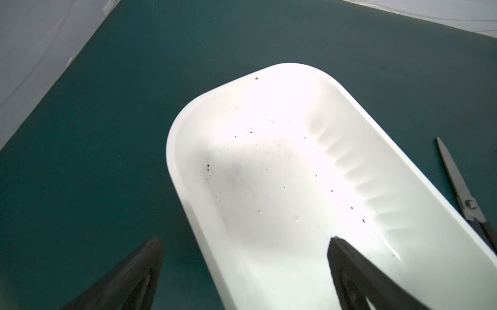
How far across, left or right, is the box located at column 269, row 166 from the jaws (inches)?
right 1.0in

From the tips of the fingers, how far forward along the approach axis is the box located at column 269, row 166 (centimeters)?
10.0cm

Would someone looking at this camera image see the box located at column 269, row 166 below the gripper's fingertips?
no

